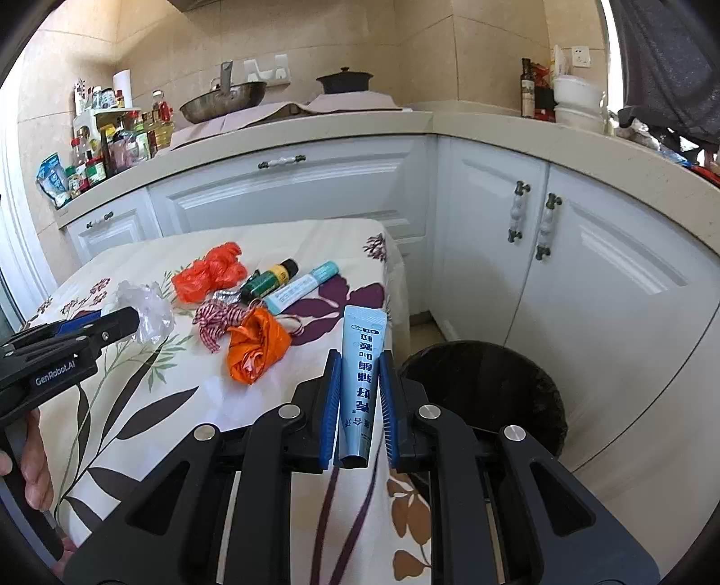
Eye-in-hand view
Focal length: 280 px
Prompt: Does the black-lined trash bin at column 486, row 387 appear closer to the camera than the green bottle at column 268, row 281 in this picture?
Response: no

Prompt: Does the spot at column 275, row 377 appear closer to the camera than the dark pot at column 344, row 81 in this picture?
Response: yes

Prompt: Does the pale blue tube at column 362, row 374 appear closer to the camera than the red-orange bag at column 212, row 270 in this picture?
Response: yes

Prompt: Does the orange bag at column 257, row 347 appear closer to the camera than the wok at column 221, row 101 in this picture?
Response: yes

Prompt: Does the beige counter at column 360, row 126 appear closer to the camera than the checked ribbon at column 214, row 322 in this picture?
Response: no

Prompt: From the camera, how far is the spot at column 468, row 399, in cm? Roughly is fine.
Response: 45 cm

